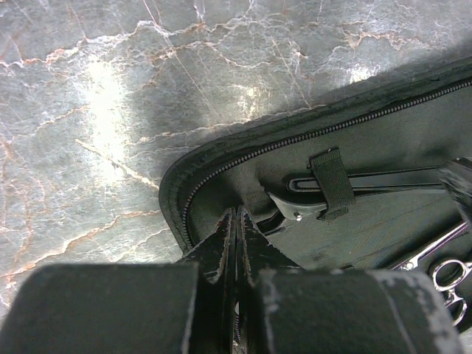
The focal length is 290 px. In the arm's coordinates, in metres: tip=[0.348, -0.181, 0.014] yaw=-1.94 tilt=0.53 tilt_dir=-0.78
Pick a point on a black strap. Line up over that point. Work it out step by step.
Black strap: pixel (327, 165)
Spot straight below the gripper: (235, 210)
Gap right in the image ≈ 0.045 m
Gap up in the image ≈ 0.025 m
Image right, in the arm's axes = (cos(yaw), sin(yaw)) = (cos(-1.94), sin(-1.94)) = (-0.361, -0.933)
Image up, in the arm's axes = (-sin(yaw), cos(yaw)) = (0.933, -0.361)
Move = gap right × image right + gap up × image up = 0.045 × (-0.361, -0.933) + 0.025 × (0.933, -0.361) = (0.007, -0.051) m
Goal = tip + move = (0.348, -0.181) + (0.007, -0.051) = (0.355, -0.232) m
Length of the move = √(0.007² + (-0.051)²) = 0.051 m
Lined up before the move (within 0.02 m)? 0.051 ≥ 0.02, so no
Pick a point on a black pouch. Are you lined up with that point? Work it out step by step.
Black pouch: pixel (403, 128)
Spot straight below the gripper: (235, 210)
Gap right in the image ≈ 0.091 m
Gap up in the image ≈ 0.040 m
Image right, in the arm's axes = (cos(yaw), sin(yaw)) = (cos(-1.94), sin(-1.94)) = (-0.361, -0.933)
Image up, in the arm's axes = (-sin(yaw), cos(yaw)) = (0.933, -0.361)
Move = gap right × image right + gap up × image up = 0.091 × (-0.361, -0.933) + 0.040 × (0.933, -0.361) = (0.004, -0.099) m
Goal = tip + move = (0.348, -0.181) + (0.004, -0.099) = (0.352, -0.280) m
Length of the move = √(0.004² + (-0.099)²) = 0.099 m
Lined up (within 0.02 m)? 0.099 ≥ 0.02, so no
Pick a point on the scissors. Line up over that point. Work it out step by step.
Scissors: pixel (456, 280)
Spot straight below the gripper: (235, 210)
Gap right in the image ≈ 0.157 m
Gap up in the image ≈ -0.071 m
Image right, in the arm's axes = (cos(yaw), sin(yaw)) = (cos(-1.94), sin(-1.94)) = (-0.361, -0.933)
Image up, in the arm's axes = (-sin(yaw), cos(yaw)) = (0.933, -0.361)
Move = gap right × image right + gap up × image up = 0.157 × (-0.361, -0.933) + (-0.071) × (0.933, -0.361) = (-0.123, -0.121) m
Goal = tip + move = (0.348, -0.181) + (-0.123, -0.121) = (0.225, -0.302) m
Length of the move = √((-0.123)² + (-0.121)²) = 0.173 m
Lined up before the move (within 0.02 m)? 0.173 ≥ 0.02, so no
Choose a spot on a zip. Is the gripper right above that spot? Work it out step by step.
Zip: pixel (414, 102)
Spot straight below the gripper: (235, 210)
Gap right in the image ≈ 0.084 m
Gap up in the image ≈ 0.055 m
Image right, in the arm's axes = (cos(yaw), sin(yaw)) = (cos(-1.94), sin(-1.94)) = (-0.361, -0.933)
Image up, in the arm's axes = (-sin(yaw), cos(yaw)) = (0.933, -0.361)
Move = gap right × image right + gap up × image up = 0.084 × (-0.361, -0.933) + 0.055 × (0.933, -0.361) = (0.021, -0.098) m
Goal = tip + move = (0.348, -0.181) + (0.021, -0.098) = (0.369, -0.279) m
Length of the move = √(0.021² + (-0.098)²) = 0.100 m
Lined up (within 0.02 m)? 0.100 ≥ 0.02, so no
